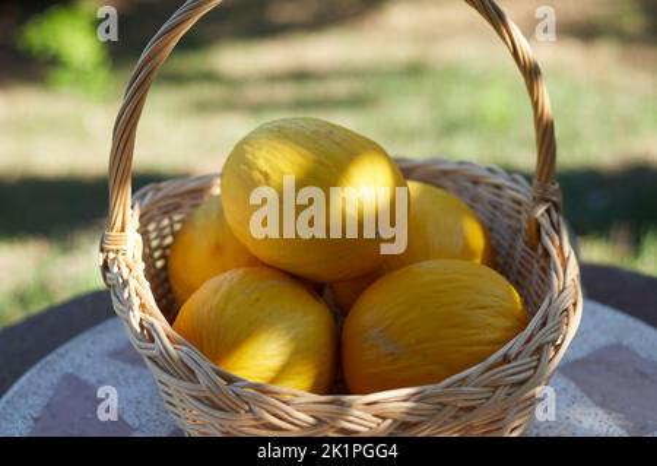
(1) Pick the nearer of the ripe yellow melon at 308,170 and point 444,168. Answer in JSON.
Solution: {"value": "ripe yellow melon at 308,170"}
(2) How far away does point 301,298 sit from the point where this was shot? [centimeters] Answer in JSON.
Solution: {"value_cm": 120.4}
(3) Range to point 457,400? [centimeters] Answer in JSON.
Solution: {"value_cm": 108.8}
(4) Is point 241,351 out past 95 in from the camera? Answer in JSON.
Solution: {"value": false}
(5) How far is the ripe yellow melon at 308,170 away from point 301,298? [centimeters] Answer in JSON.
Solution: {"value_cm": 12.1}
